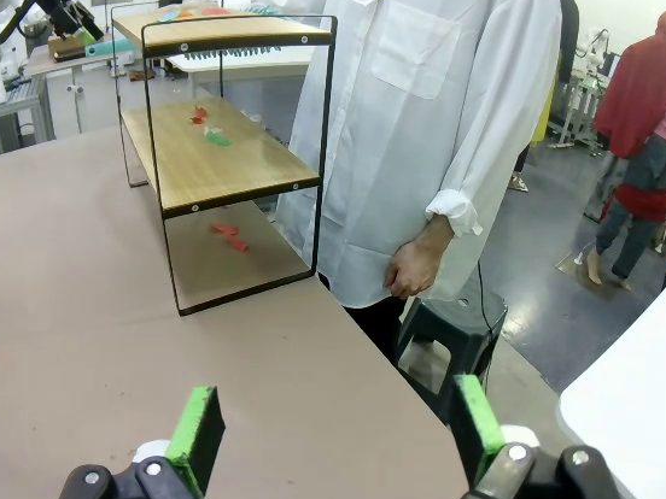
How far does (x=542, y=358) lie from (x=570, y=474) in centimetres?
184.1

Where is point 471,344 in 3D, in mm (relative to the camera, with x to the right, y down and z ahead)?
(405, 274, 1211)

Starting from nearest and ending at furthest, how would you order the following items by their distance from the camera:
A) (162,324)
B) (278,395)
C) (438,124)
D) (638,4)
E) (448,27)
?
(278,395) → (162,324) → (448,27) → (438,124) → (638,4)

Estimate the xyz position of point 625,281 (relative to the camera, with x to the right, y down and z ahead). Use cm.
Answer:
(174.4, 17.3, 218.5)

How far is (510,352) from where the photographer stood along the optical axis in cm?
168.1

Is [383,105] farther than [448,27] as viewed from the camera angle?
Yes

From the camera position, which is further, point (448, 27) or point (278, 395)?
point (448, 27)

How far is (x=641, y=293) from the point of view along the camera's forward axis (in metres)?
2.11

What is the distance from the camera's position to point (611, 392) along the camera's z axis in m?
0.49

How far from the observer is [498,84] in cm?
58.5

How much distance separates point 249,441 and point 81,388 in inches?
8.31

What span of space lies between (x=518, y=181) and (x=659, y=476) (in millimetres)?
2882

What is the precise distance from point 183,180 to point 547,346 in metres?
1.73

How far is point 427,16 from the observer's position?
585mm

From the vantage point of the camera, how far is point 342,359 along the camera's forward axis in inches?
20.35

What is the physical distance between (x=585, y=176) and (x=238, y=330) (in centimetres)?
385.0

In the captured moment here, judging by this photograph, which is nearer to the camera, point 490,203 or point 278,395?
point 278,395

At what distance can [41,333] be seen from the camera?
484 mm

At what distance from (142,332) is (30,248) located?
31.3 cm

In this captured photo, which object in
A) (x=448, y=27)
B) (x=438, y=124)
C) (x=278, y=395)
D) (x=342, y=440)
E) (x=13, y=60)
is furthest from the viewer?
(x=13, y=60)

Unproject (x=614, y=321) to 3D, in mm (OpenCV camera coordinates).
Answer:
(1455, 354, 1899)

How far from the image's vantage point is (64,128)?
3083mm

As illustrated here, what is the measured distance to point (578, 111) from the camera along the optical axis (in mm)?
4001
